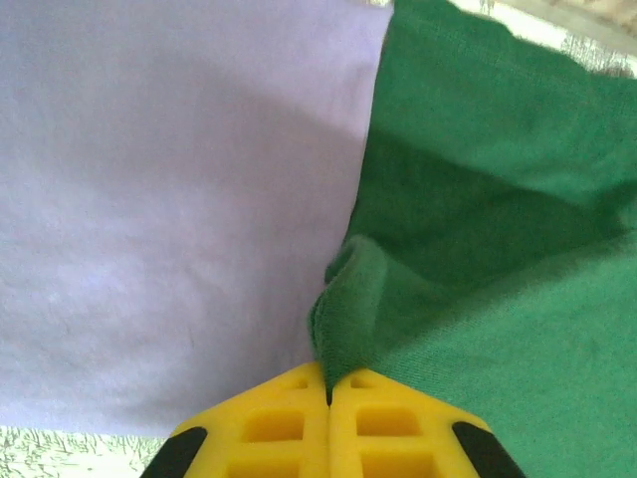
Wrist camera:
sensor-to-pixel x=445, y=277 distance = 0.194 m
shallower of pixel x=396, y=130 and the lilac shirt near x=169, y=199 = the lilac shirt near x=169, y=199
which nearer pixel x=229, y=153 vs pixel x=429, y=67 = pixel x=229, y=153
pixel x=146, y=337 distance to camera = 0.161 m
